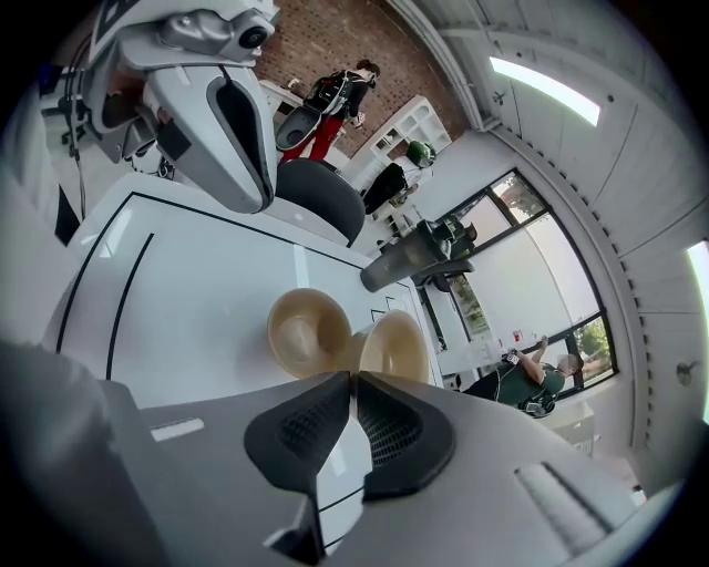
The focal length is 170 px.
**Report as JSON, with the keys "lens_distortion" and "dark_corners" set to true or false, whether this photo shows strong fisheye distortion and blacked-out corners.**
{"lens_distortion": true, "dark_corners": true}

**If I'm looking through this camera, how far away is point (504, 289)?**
It's 80.7 inches away.

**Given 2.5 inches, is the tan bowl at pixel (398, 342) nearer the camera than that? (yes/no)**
No

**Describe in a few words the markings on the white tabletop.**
thin black lines

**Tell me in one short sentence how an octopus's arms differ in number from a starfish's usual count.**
An octopus has eight arms, while most starfish have five.

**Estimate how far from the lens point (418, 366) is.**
That's 5.9 inches.

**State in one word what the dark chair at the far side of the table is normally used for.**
Sitting

